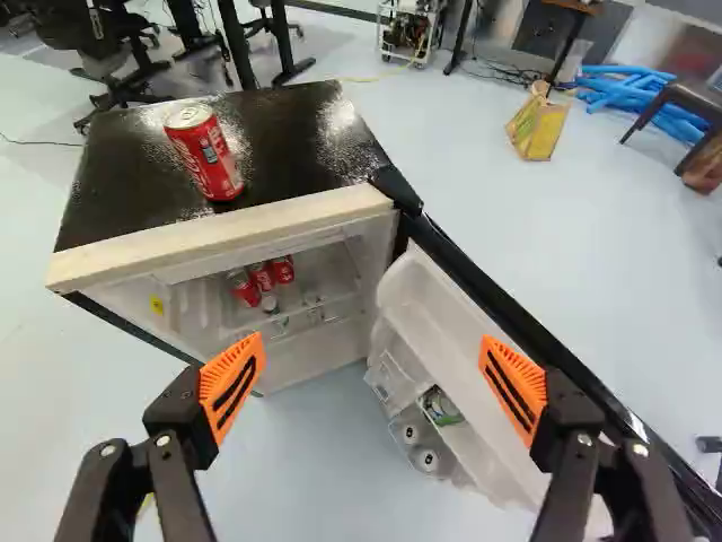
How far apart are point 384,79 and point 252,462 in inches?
111.81

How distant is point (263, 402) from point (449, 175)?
5.229 feet

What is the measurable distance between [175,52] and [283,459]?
11.464ft

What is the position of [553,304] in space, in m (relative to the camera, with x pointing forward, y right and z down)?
(1.247, 0.837, 0.099)

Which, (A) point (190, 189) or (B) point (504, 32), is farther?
(B) point (504, 32)

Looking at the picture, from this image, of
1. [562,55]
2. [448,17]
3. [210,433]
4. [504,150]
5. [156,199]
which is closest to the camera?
[210,433]

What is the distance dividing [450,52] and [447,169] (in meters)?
1.983

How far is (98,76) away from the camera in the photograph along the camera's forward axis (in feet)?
5.244

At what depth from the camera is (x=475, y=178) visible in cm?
169.8

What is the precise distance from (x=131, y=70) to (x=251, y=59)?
968mm

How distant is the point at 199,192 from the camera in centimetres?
38.4

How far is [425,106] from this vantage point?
2.147 metres

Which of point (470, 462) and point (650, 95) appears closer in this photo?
point (470, 462)

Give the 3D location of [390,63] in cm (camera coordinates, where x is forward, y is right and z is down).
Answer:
(254.0, 16.8, -208.7)

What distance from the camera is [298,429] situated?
0.920 m

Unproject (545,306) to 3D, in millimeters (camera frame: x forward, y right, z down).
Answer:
(1239, 794, 109)

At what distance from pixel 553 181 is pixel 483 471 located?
1866mm

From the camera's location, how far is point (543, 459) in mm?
115

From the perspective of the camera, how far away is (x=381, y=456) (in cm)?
89.8

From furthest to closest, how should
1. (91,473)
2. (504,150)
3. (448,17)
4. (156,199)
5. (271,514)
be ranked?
(448,17) → (504,150) → (271,514) → (156,199) → (91,473)

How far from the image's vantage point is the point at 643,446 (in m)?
0.100

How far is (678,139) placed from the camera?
212.7cm

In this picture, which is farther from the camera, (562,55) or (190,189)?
(562,55)
